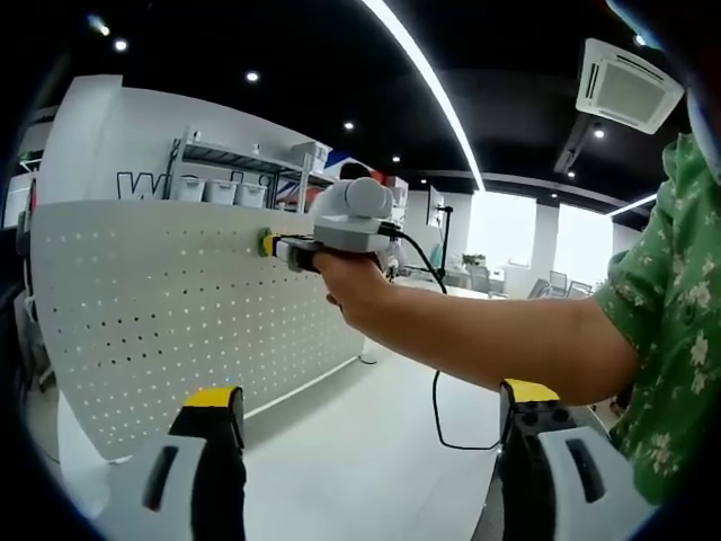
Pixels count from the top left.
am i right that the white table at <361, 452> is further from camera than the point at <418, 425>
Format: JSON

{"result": false}

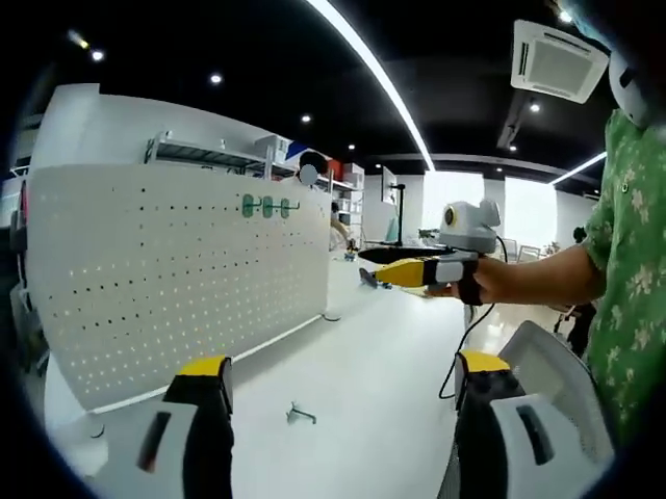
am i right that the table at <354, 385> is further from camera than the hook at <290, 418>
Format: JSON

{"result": true}

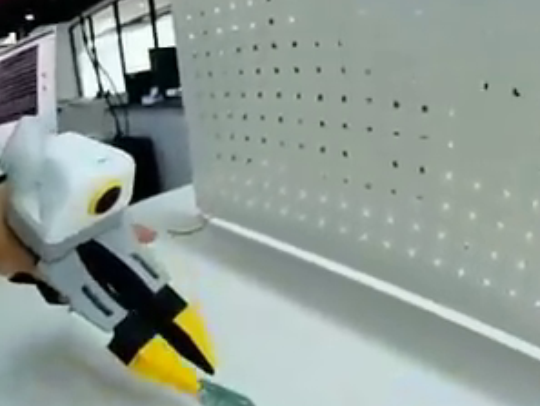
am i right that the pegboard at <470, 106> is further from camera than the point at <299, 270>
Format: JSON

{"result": false}

